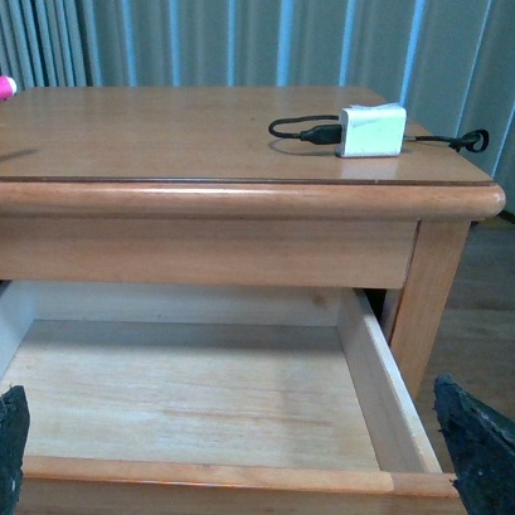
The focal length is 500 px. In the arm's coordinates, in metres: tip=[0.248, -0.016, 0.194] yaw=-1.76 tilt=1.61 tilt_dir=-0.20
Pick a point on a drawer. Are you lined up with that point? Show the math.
Drawer: at (184, 401)
Where the gripper would land if lowered vertically: below the image
Error right in the image ≈ -0.016 m
Error up in the image ≈ 0.270 m
Image right, in the arm's axes = (cos(yaw), sin(yaw)) = (cos(-1.76), sin(-1.76)) = (-0.188, -0.982)
Image up, in the arm's axes = (-sin(yaw), cos(yaw)) = (0.982, -0.188)
Move = error right × image right + error up × image up = -0.016 × (-0.188, -0.982) + 0.270 × (0.982, -0.188) = (0.268, -0.035) m
Goal = tip + move = (0.248, -0.016) + (0.268, -0.035) = (0.516, -0.051) m
Distance to move = √(0.268² + (-0.035)²) = 0.270 m
Lined up (within 0.02 m)? 0.270 ≥ 0.02, so no
